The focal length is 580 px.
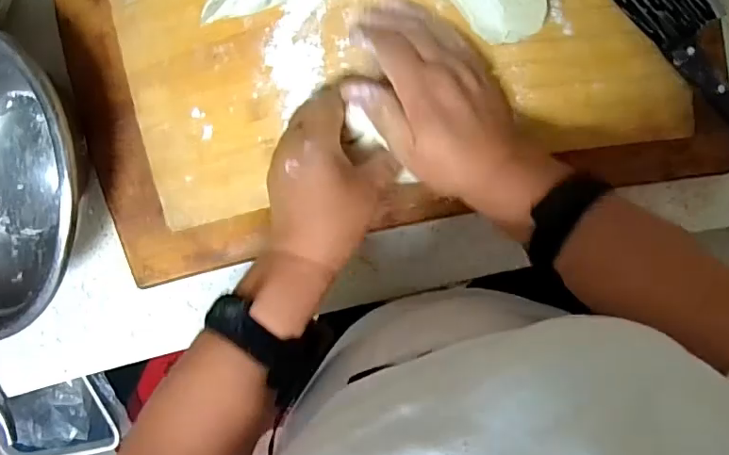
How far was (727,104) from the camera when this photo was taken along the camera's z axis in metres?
0.402

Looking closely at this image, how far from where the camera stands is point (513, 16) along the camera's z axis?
0.406m

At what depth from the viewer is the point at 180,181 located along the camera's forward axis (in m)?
0.485

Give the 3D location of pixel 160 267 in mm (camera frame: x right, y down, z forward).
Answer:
(-194, 32, 529)

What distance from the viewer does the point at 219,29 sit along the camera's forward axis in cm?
44.6

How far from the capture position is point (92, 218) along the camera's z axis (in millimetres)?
542

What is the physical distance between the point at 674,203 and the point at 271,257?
365 millimetres

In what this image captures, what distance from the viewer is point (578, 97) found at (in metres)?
0.441

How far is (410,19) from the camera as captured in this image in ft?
1.338

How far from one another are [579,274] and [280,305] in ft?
0.631

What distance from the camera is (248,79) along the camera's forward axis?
1.500ft

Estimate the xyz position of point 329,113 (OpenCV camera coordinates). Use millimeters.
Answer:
(-24, -78, 389)

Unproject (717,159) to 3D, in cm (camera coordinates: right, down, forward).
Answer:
(30.8, -7.5, 44.7)

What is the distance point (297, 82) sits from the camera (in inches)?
17.98
